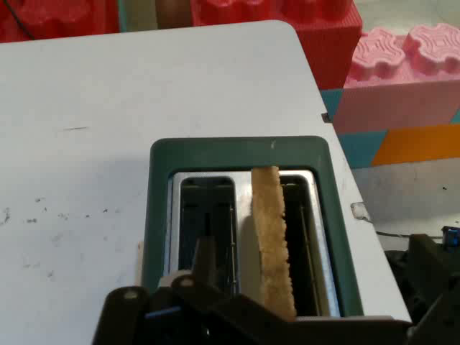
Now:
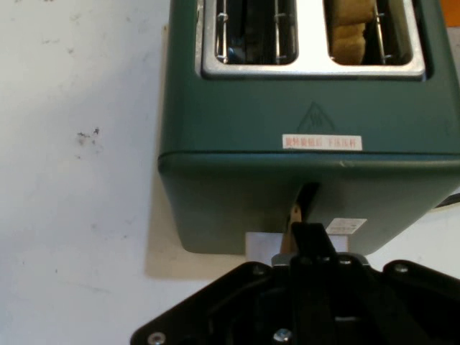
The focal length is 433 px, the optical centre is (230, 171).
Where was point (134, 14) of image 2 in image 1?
[112, 234]
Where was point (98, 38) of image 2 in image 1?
[77, 261]
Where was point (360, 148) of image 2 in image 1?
out of view
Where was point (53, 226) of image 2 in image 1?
out of view
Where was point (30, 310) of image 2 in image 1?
out of view
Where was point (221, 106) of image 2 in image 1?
out of view
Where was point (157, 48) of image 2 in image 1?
[131, 269]
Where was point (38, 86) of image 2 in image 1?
[18, 316]
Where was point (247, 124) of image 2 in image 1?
out of view
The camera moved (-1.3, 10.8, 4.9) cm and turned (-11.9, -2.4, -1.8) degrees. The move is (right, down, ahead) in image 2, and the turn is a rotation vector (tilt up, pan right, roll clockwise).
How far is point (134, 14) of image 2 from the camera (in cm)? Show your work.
In image 1: (112, 234)
Lens distortion: small
With the camera's turn undone = (112, 234) rotated by (11.9, 2.4, 1.8) degrees = (132, 140)
Disparity in y = 140 - 14 = 126 px
Pixels from centre = 140 - 171 = -31 px
Depth = (focal length × move down - pixels from centre × move ahead) / disparity = (433 × 10.8 - (-31) × 4.9) / 126 = (4676.4 - (-151.9)) / 126 = 4828.3 / 126 = 38.3 cm
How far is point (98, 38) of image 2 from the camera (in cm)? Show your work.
In image 1: (77, 261)
Lens distortion: small
With the camera's turn undone = (77, 261) rotated by (11.9, 2.4, 1.8) degrees = (99, 165)
Disparity in y = 165 - 38 = 127 px
Pixels from centre = 165 - 171 = -6 px
Depth = (focal length × move down - pixels from centre × move ahead) / disparity = (433 × 10.8 - (-6) × 4.9) / 127 = (4676.4 - (-29.4)) / 127 = 4705.8 / 127 = 37.1 cm
